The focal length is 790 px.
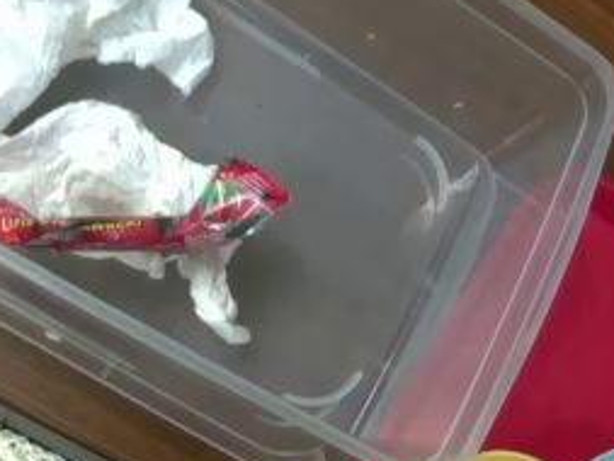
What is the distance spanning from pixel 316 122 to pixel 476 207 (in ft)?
0.29

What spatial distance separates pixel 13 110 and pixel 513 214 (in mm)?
213

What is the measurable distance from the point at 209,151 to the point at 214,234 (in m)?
0.08

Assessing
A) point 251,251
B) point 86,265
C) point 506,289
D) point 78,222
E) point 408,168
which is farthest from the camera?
point 408,168

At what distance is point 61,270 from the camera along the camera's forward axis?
33.1 cm

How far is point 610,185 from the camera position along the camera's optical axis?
408 mm

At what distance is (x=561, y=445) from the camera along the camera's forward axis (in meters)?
0.38

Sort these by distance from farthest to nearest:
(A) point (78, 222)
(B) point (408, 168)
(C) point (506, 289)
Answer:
(B) point (408, 168) > (C) point (506, 289) > (A) point (78, 222)

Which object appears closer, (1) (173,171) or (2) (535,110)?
(1) (173,171)

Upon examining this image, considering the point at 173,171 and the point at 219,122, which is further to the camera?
the point at 219,122

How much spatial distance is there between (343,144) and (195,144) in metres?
0.07

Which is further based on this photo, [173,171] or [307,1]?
[307,1]

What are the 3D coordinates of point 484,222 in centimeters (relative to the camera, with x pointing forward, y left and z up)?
(38.5, -8.7, 0.4)

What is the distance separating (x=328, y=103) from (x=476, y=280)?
0.373 ft

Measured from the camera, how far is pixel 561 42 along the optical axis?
30.8 cm

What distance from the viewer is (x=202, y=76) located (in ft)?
1.20

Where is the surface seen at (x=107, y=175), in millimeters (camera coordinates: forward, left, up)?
(292, 72, 20)

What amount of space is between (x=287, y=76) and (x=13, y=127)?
12.7 cm

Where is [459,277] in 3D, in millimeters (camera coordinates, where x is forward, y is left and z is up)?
(370, -73, -23)

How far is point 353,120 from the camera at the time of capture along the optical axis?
0.39m

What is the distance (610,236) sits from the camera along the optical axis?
0.41 meters

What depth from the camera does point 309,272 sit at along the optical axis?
36.4cm

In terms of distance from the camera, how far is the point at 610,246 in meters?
0.41
